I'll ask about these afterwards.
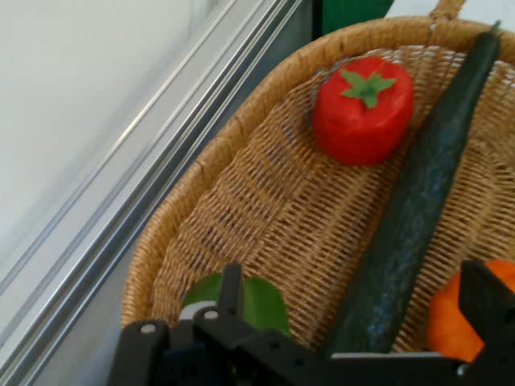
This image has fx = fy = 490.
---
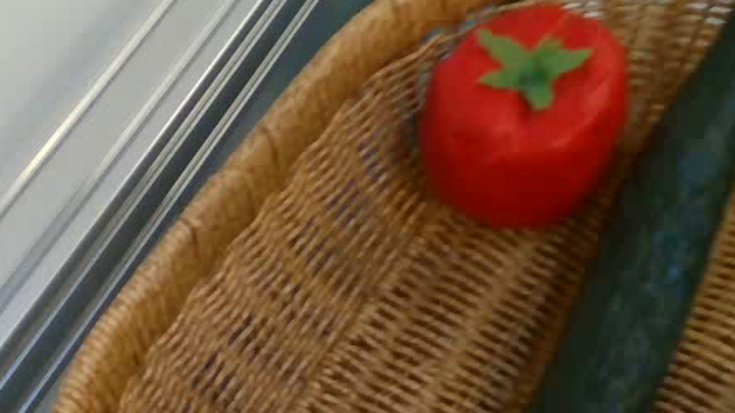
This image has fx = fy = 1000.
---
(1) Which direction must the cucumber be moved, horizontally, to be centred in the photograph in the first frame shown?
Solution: Left.
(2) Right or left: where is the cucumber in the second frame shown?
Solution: Right.
